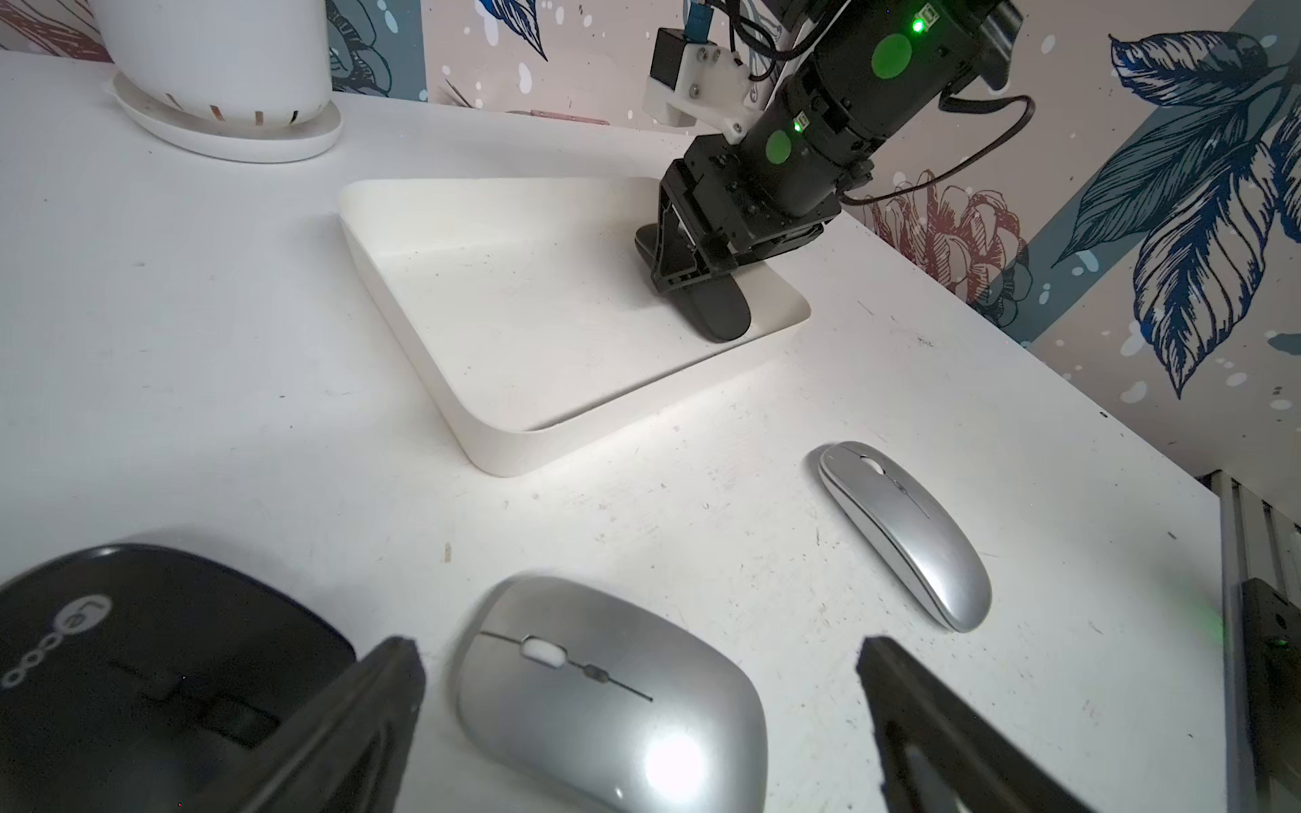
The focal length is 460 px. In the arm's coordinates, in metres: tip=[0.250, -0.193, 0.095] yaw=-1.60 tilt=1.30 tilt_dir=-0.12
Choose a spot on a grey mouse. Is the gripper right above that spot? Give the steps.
Grey mouse: pixel (598, 698)
Where the gripper would land: (573, 737)
Error right in the image ~ 0.007 m
Error up in the image ~ 0.009 m
Image right, in the arm's axes = (cos(yaw), sin(yaw)) = (cos(-1.60), sin(-1.60)) = (-0.029, -1.000)
Image up, in the arm's axes = (-sin(yaw), cos(yaw)) = (1.000, -0.029)
Move = error right * image right + error up * image up = 0.007 * (-0.029, -1.000) + 0.009 * (1.000, -0.029) = (0.009, -0.007) m
Target = tip + move = (0.250, -0.193) + (0.009, -0.007) = (0.259, -0.200) m
Distance to move = sqrt(0.009**2 + (-0.007)**2) = 0.011 m
Lined up (within 0.02 m)? 0.011 < 0.02, so yes
